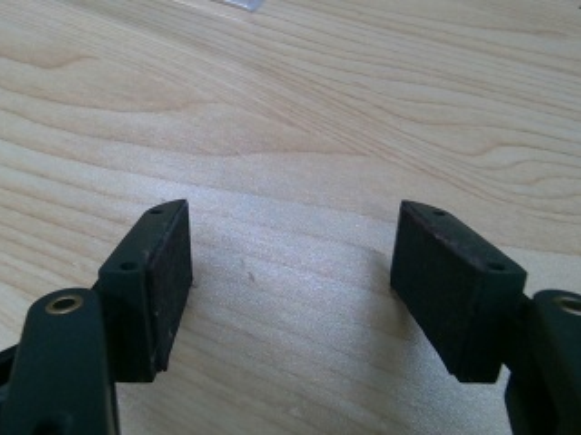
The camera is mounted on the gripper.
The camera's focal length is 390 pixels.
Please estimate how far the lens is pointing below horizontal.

61°

